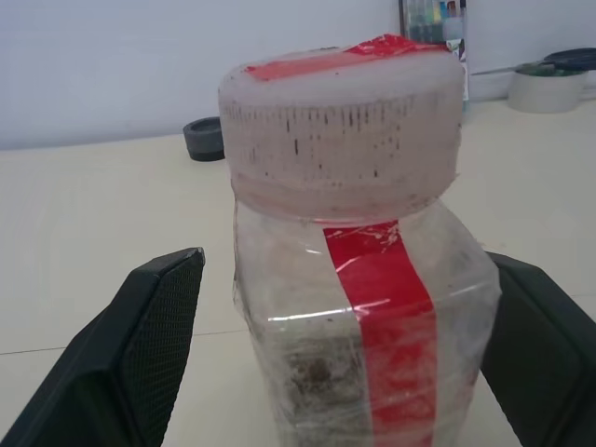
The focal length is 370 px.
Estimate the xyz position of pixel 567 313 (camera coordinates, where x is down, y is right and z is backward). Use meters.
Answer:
(0.016, 0.048, -0.065)

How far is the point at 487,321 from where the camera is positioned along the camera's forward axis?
0.236 ft

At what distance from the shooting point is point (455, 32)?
1.543 ft

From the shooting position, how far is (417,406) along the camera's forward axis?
0.077 m

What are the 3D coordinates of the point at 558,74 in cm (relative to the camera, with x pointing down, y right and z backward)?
(-19.9, 33.9, -47.9)

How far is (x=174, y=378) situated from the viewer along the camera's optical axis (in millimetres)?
78

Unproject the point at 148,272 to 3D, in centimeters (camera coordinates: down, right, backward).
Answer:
(1.0, -3.1, -7.6)

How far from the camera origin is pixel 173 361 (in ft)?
0.255

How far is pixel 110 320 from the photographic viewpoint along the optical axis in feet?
0.209

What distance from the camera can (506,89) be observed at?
54.6 centimetres

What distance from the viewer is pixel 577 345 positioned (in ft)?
0.199

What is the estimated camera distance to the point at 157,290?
2.81 inches
